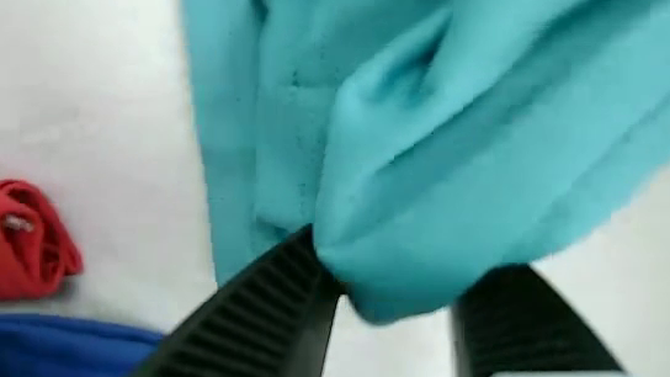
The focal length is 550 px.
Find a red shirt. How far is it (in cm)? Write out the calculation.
Pixel: (30, 243)
Opposite edges: (41, 190), (41, 297)
Span in pixels = 297 − 190 = 107 px
True span ≈ 3.0 cm
Depth = focal length × true span / span in pixels = 550 × 3.0 / 107 = 15.4 cm
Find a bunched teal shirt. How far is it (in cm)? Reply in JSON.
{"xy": [494, 69], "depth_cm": 12.0}
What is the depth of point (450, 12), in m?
0.13
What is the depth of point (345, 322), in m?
0.17
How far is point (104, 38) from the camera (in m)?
0.15
